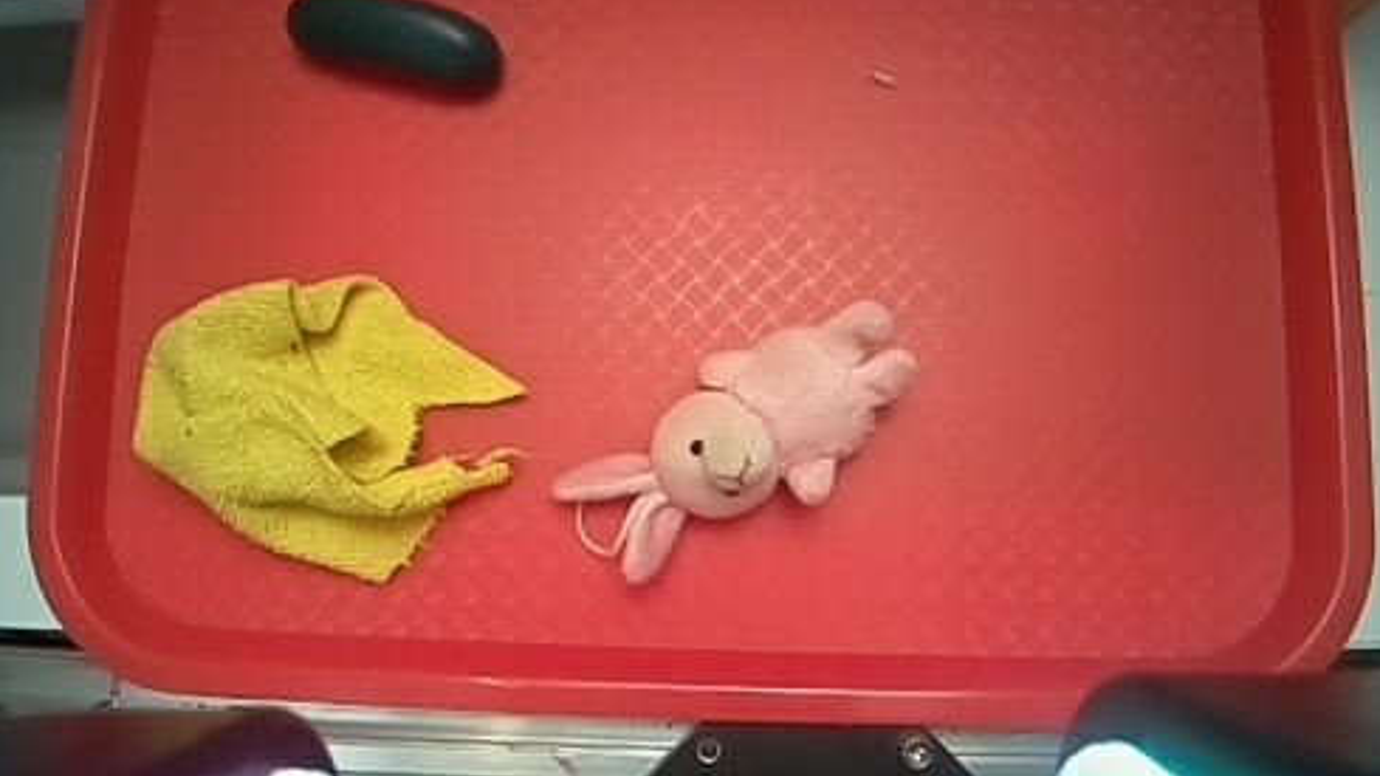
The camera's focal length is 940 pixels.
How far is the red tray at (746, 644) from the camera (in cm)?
30.3
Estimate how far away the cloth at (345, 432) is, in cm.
30.5
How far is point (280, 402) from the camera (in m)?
0.29
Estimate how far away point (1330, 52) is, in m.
0.28
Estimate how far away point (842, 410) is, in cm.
28.0
